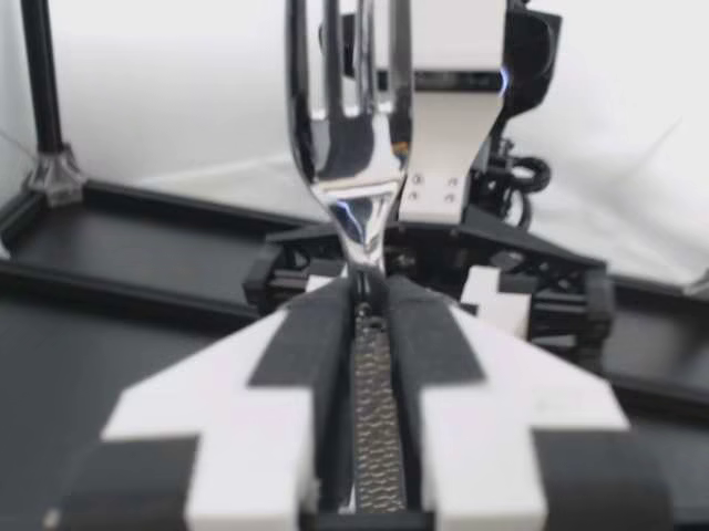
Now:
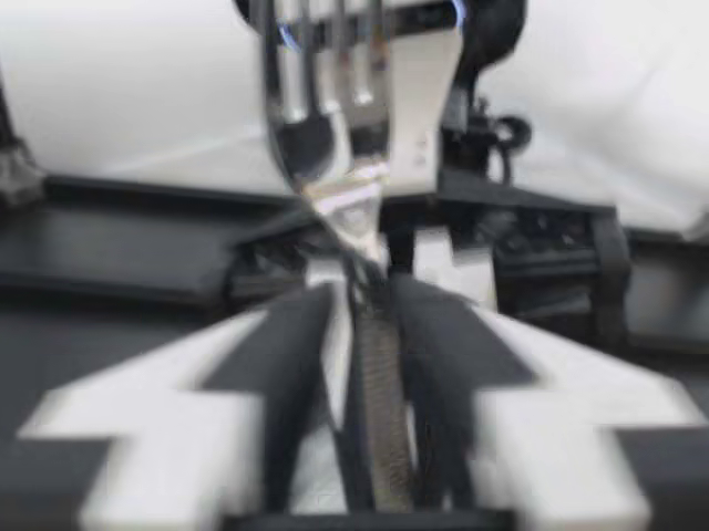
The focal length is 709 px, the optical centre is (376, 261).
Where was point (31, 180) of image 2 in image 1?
[72, 183]
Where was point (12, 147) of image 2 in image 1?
[59, 152]
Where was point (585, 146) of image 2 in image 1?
[598, 199]
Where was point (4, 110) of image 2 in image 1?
[56, 116]
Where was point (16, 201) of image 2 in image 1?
[56, 201]
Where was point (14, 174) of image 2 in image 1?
[58, 176]
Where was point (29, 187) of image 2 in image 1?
[70, 189]
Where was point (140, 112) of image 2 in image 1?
[179, 129]
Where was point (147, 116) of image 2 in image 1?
[186, 134]
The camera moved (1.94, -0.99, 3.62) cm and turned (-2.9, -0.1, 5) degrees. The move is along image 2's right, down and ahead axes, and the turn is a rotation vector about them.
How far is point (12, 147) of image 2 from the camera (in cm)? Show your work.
Same point in image 1: (59, 152)
Lens distortion: small
With the camera's turn undone = (59, 152) rotated by (2.9, 0.1, -5) degrees = (48, 143)
Parallax in x = 48 - 12 = 36 px
Pixels from centre = 48 - 376 = -328 px
Depth = (focal length * move right - pixels from centre * move ahead) / parallax = (709 * 1.94 - (-328) * 3.62) / 36 = (1375.46 - (-1187.36)) / 36 = 2562.82 / 36 = 71.2 cm
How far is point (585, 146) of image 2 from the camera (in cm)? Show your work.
Same point in image 1: (598, 199)
Lens distortion: small
With the camera's turn undone = (598, 199) rotated by (2.9, 0.1, -5) degrees = (593, 143)
Parallax in x = 593 - 585 = 8 px, too small to triangulate
Depth: about 81.4 cm
